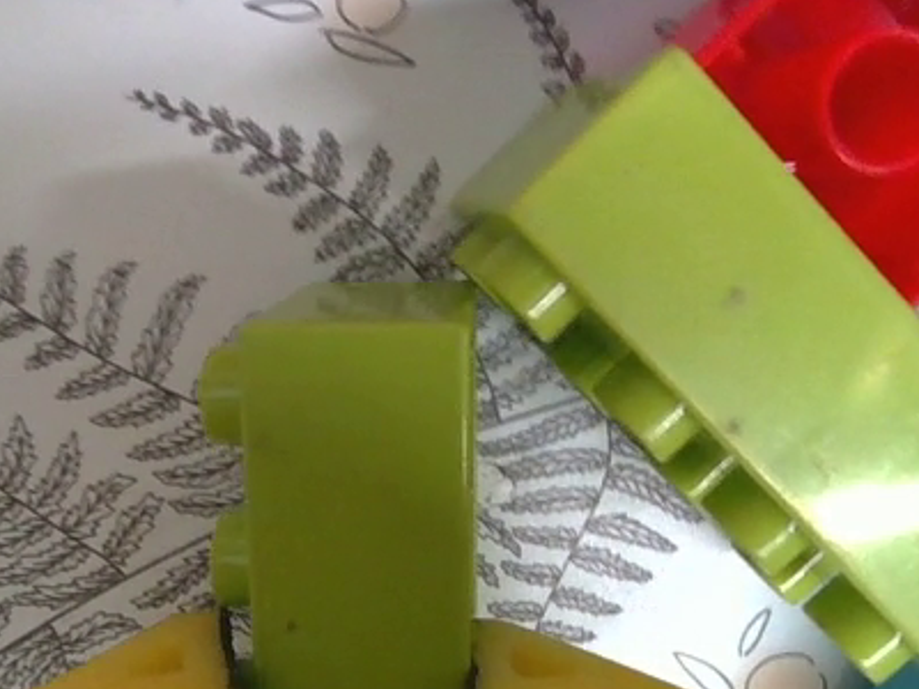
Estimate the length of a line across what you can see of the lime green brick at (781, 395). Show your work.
True size ≈ 2.5 cm
Opposite edges: (679, 485), (897, 294)
Size in pixels = √((897 − 679)² + (485 − 294)²) = 290 px
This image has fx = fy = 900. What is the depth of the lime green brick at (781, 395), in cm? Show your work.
Distance from the camera = focal length × true size / size in pixels = 900 × 2.5 / 290 = 7.8 cm
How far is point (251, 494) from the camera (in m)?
0.076
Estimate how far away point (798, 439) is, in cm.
7.5
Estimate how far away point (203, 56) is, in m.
0.099
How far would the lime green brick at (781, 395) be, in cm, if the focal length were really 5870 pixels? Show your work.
Distance from the camera = focal length × true size / size in pixels = 5870 × 2.5 / 290 = 50.6 cm
